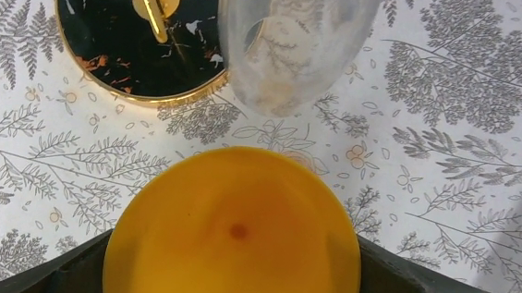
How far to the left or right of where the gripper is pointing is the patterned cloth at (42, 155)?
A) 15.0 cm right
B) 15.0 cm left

B) 15.0 cm left

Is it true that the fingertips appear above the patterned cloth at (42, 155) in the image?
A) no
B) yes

A) no

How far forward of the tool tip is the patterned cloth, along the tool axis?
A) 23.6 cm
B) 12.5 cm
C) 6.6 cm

B) 12.5 cm

